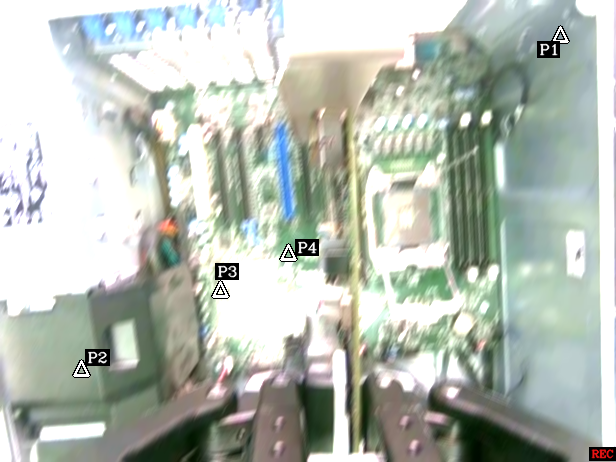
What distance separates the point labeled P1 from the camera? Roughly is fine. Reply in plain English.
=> It's roughly 0.26 m from the lens.
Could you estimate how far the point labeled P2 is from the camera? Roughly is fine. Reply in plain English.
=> Approximately 0.24 m.
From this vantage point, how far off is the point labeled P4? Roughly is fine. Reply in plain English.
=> Looks like 0.38 m.
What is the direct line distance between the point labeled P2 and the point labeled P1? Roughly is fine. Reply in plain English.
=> Close to 0.39 m.
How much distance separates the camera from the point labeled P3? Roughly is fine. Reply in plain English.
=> I'd estimate 0.38 m.
